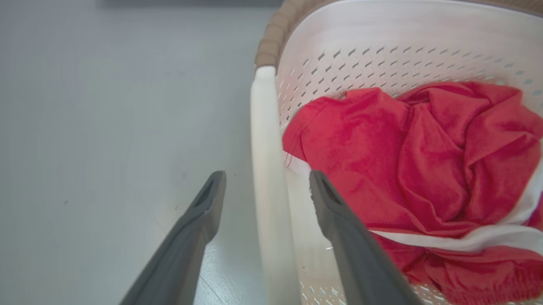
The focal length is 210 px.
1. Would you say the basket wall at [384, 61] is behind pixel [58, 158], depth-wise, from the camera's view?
no
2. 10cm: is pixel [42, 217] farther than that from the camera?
yes
